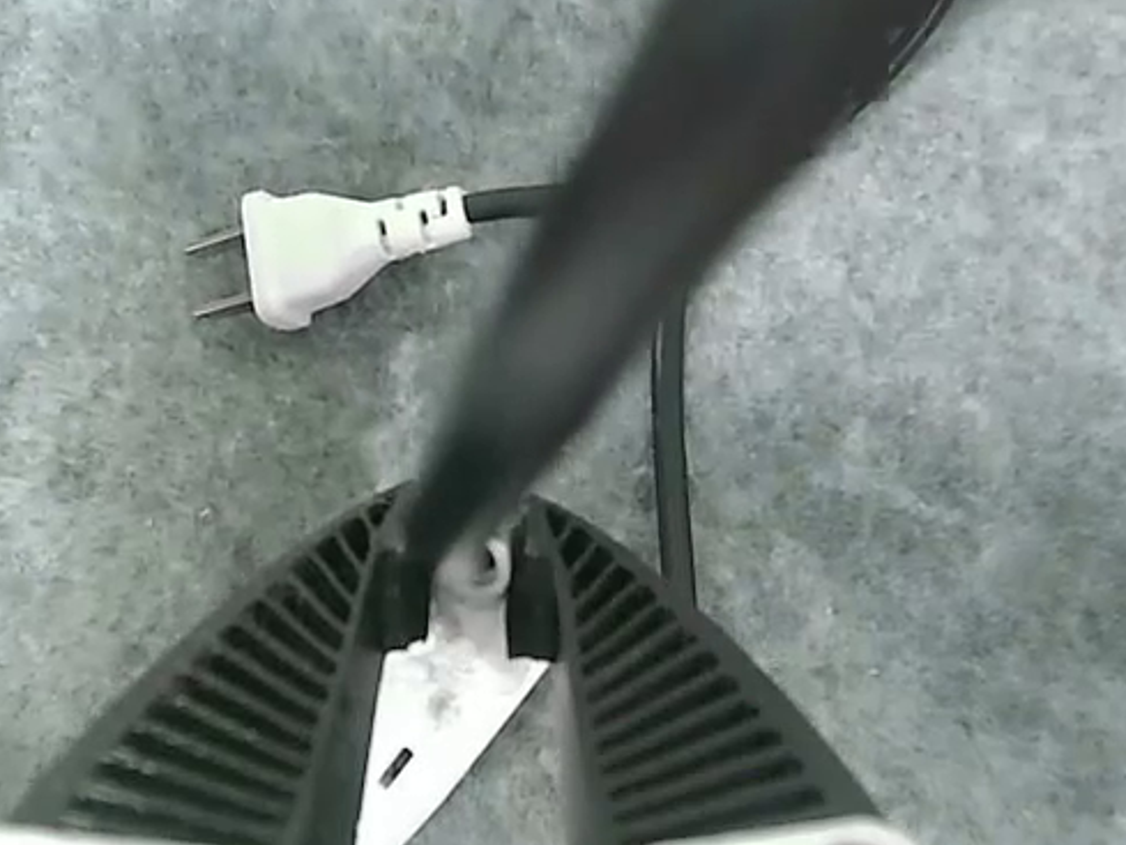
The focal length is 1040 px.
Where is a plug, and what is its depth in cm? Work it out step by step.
Pixel: (314, 245)
Opposite edges: (328, 195), (330, 305)
Size in pixels = √((330 − 328)² + (305 − 195)²) = 110 px
True size ≈ 1.8 cm
Depth = focal length × true size / size in pixels = 1040 × 1.8 / 110 = 17.0 cm
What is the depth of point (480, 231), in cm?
18.0
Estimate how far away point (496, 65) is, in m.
0.183
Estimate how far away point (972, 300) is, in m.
0.168
